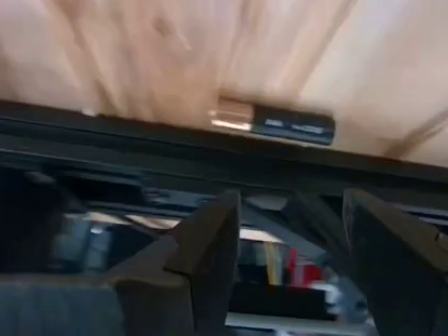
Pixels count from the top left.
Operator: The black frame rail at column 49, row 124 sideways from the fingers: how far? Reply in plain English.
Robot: The lateral offset of the black frame rail at column 49, row 124 from the gripper fingertips is 9.7 cm to the left.
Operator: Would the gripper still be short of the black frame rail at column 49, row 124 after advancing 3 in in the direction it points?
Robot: no
